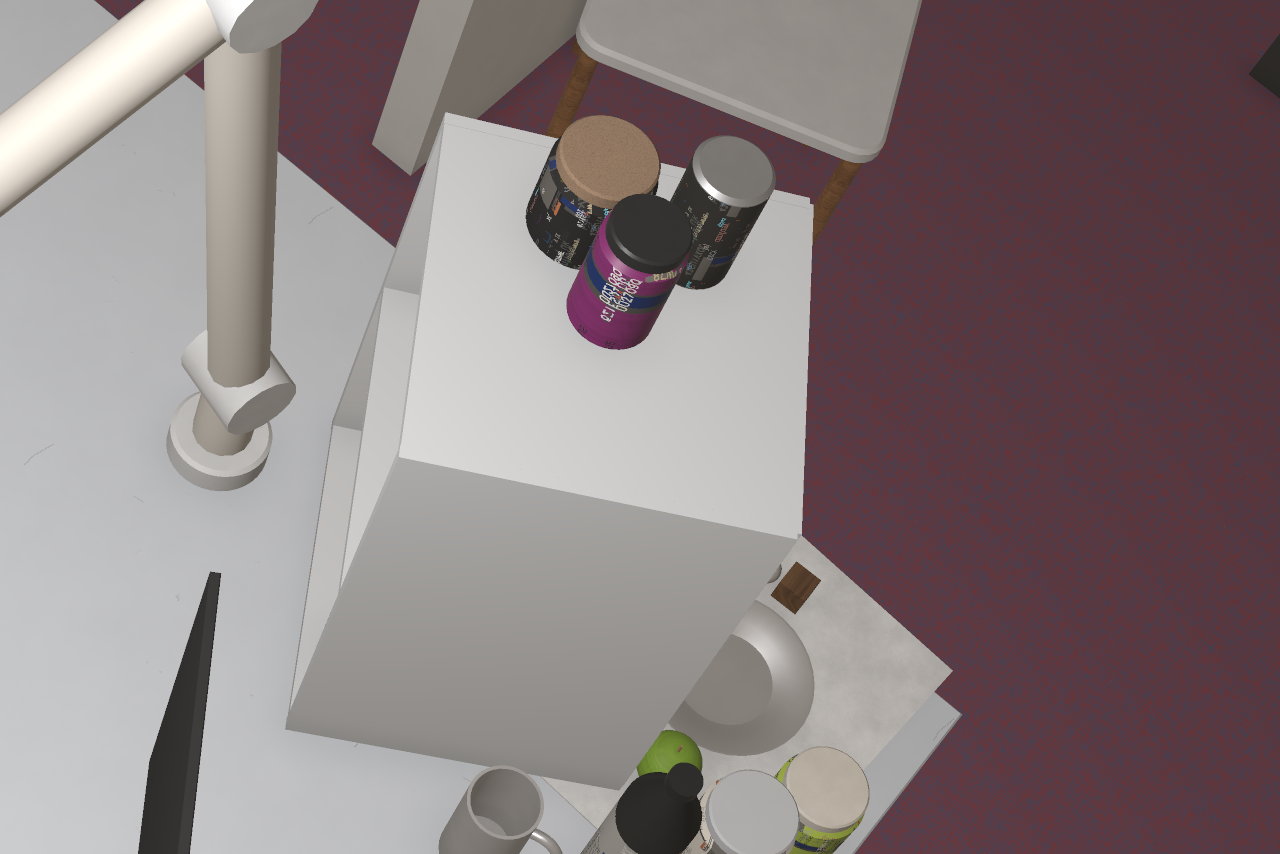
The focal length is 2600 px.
**Question:** what is distance of the jar at (746, 816) to the camera
(in cm)
**Answer:** approx. 224 cm

**Question:** Quick one: depth of point (376, 264) in cm?
**Answer:** approx. 257 cm

**Question:** In the actual world, point (515, 305) is how far from point (747, 832) in cm?
**Answer:** approx. 54 cm

**Question:** Distance from camera: which is greater, point (818, 562) or point (218, 295)?
**Answer:** point (818, 562)

**Question:** Next, the distance between point (487, 311) and the jar at (746, 816). (in cm)
**Answer:** approx. 54 cm

**Question:** For this photo, is point (487, 311) or point (379, 244) closer to the camera?
**Answer:** point (487, 311)

**Question:** More than 300 cm between the camera and point (515, 305)?
**Answer:** no

**Question:** Depth estimate for point (747, 832), please. (in cm)
**Answer:** approx. 223 cm

